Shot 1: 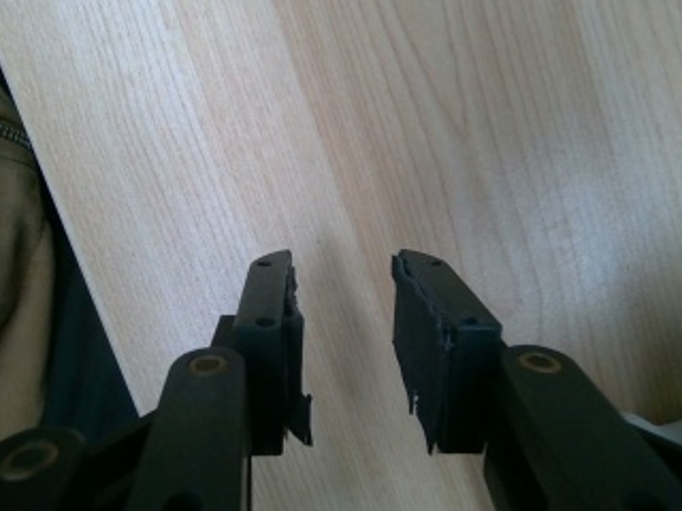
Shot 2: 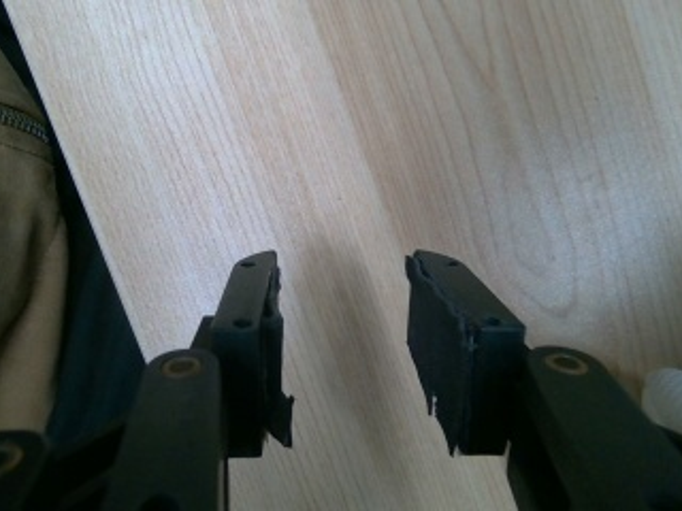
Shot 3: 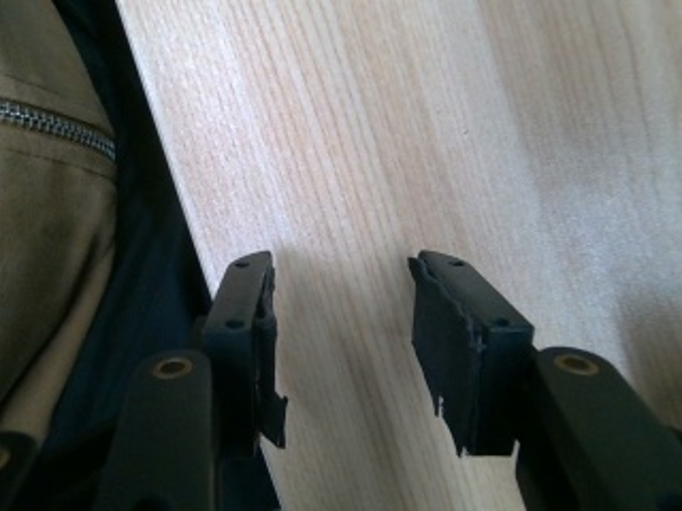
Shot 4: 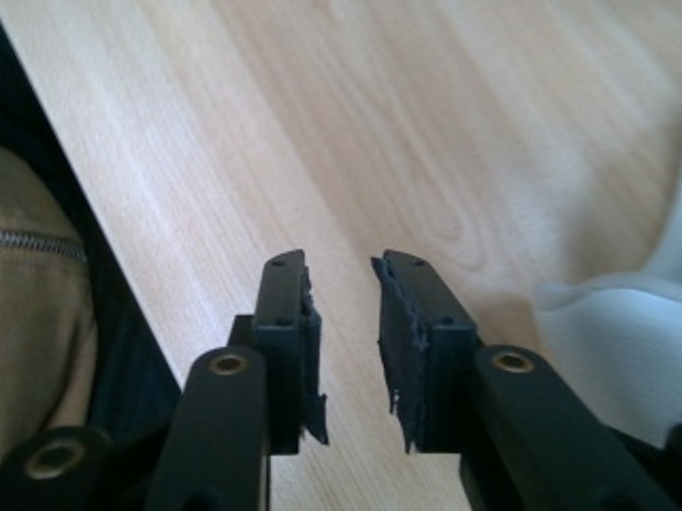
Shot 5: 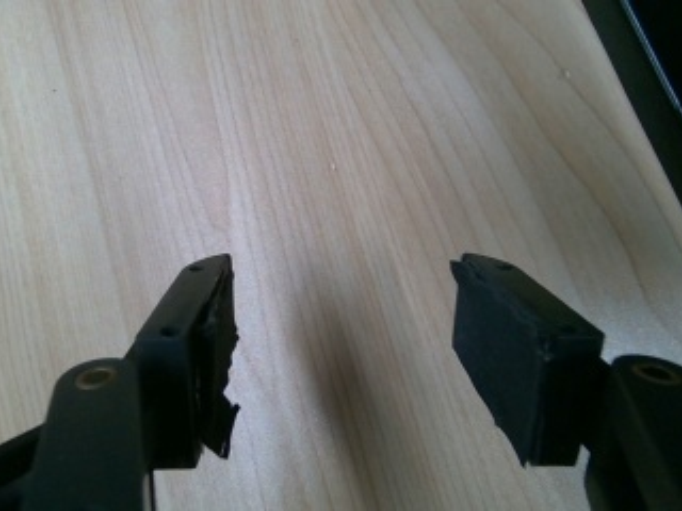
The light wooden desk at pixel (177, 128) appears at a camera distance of 149 millimeters.
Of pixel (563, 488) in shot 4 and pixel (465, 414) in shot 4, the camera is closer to pixel (563, 488) in shot 4.
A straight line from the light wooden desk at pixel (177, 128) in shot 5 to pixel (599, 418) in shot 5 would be 137 millimeters long.
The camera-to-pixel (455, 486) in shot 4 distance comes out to 165 millimeters.
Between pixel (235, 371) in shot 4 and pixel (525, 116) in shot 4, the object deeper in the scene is pixel (525, 116) in shot 4.
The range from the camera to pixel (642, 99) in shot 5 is 138 millimeters.
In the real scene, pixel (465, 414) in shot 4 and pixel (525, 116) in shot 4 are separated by 140 millimeters, point to point.
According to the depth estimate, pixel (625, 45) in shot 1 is 132 millimeters from the camera.
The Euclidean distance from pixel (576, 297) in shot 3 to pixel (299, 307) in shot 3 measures 66 millimeters.
